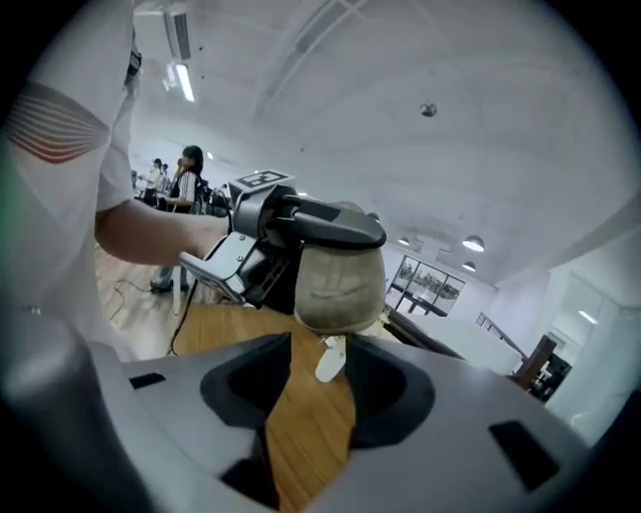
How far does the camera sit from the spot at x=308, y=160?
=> 400.8 centimeters
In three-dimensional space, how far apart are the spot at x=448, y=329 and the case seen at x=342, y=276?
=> 197.8 centimeters
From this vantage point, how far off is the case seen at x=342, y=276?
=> 11.1 centimeters
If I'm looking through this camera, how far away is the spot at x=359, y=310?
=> 10.2 centimeters
